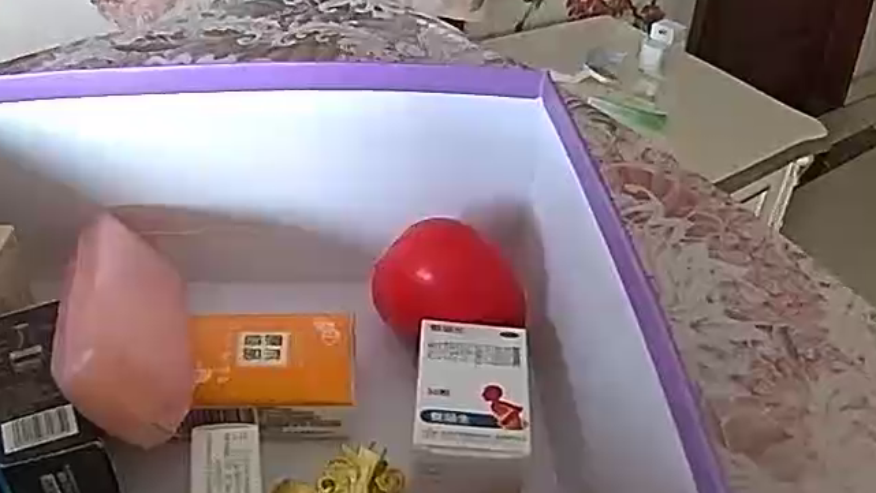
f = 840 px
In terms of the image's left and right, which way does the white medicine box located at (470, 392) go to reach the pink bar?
left
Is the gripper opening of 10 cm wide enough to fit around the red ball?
yep
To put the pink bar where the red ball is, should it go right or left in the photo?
right
